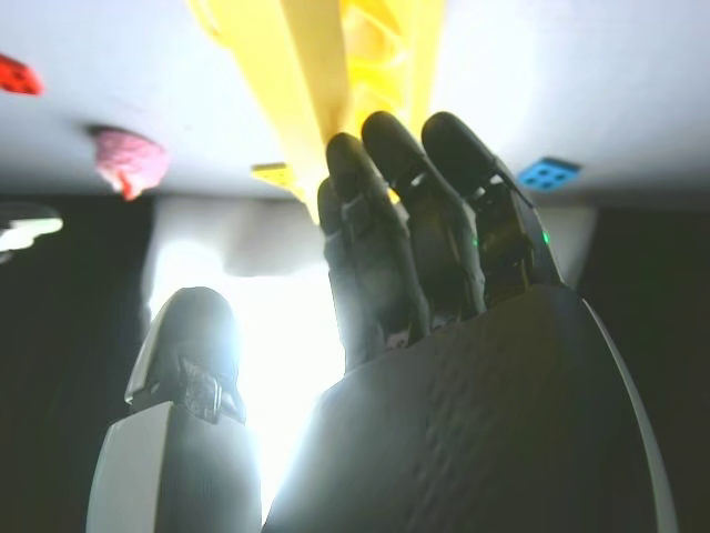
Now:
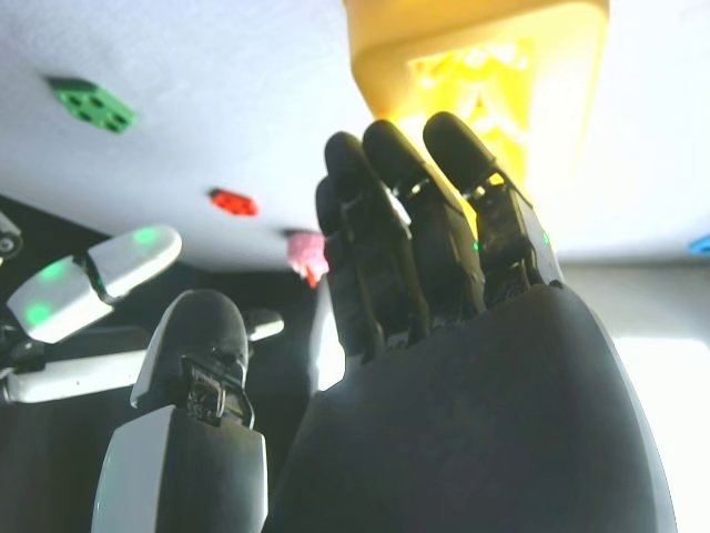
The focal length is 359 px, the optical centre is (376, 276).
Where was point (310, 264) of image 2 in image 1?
[124, 172]
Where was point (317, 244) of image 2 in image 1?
[133, 147]
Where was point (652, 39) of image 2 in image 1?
out of view
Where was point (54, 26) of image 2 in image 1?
out of view
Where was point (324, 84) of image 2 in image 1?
out of view
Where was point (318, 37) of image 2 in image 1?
out of view
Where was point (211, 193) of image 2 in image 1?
out of view
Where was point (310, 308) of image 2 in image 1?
[141, 241]
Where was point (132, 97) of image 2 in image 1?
out of view
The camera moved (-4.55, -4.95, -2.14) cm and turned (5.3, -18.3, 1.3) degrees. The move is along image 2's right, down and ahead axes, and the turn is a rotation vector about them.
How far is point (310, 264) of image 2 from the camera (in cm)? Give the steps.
Same point in image 1: (124, 172)
Lens distortion: small
Corrected for the turn = (124, 172) rotated by (-5.3, 18.3, -1.3) degrees = (269, 223)
Shift in x = 269 - 310 = -41 px
Pixels from centre = 269 - 376 = -107 px
Depth = (focal length * move right - pixels from centre * move ahead) / shift = (359 * (-4.55) - (-107) * (-2.14)) / (-41) = (-1633.45 - 228.98) / (-41) = -1862.43 / (-41) = 45.4 cm
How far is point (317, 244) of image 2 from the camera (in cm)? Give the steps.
Same point in image 1: (133, 147)
Lens distortion: small
Corrected for the turn = (133, 147) rotated by (-5.3, 18.3, -1.3) degrees = (276, 202)
Shift in y = 202 - 244 = -42 px
Pixels from centre = 202 - 276 = -74 px
Depth = (focal length * move down - pixels from centre * move ahead) / shift = (359 * (-4.95) - (-74) * (-2.14)) / (-42) = (-1777.05 - 158.36) / (-42) = -1935.41 / (-42) = 46.1 cm
